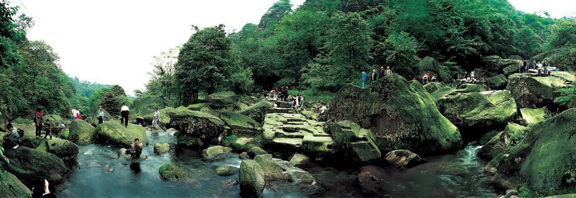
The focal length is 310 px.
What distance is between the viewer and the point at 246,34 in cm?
6538

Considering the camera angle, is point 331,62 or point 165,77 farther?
point 165,77

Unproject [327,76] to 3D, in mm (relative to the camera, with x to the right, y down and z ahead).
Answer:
(4057, -2297, 31797)

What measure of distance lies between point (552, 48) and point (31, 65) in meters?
62.8

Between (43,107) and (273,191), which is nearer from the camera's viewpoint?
(273,191)

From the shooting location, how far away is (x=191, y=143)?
20953mm

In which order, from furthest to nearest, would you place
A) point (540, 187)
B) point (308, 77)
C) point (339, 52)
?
point (308, 77) → point (339, 52) → point (540, 187)

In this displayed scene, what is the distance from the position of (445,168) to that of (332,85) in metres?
16.9

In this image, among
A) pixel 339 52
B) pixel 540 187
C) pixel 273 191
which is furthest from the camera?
pixel 339 52

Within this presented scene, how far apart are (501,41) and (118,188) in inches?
2009

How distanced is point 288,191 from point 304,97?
21.2 metres

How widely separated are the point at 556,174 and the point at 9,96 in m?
31.8

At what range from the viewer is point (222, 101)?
3189 cm

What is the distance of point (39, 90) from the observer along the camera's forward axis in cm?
3216

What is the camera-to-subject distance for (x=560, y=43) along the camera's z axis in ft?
133

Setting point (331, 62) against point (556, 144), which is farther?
point (331, 62)

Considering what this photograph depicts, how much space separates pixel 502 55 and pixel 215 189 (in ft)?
157

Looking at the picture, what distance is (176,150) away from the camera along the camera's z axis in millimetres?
19953

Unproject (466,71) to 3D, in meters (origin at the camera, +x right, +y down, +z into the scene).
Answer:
(24.64, -3.84, 42.22)

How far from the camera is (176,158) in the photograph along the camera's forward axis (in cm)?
1822

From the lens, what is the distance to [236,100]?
3338cm

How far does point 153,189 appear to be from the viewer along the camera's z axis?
44.0ft

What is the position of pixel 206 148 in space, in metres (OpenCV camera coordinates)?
(-5.50, 3.31, 20.64)
